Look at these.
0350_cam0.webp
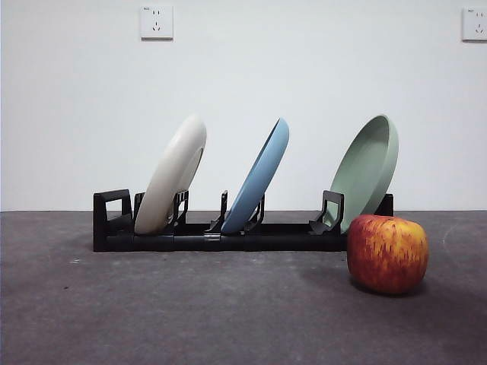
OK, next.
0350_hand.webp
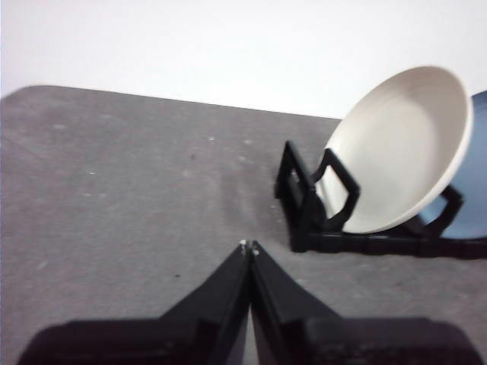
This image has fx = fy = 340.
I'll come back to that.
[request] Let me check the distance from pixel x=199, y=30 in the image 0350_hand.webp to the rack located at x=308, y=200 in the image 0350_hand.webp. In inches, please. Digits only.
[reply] 19.8
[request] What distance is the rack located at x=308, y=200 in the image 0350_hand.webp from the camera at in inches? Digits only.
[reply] 13.4
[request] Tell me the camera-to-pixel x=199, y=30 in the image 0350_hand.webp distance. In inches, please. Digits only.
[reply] 27.3
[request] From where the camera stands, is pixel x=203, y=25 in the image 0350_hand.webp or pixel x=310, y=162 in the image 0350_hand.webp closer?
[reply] pixel x=310, y=162 in the image 0350_hand.webp
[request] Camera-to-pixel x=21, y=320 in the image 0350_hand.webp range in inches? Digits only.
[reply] 9.8
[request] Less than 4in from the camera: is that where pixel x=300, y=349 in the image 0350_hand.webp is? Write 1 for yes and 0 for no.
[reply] 1
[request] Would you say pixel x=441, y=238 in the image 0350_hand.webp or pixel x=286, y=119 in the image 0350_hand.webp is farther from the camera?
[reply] pixel x=286, y=119 in the image 0350_hand.webp
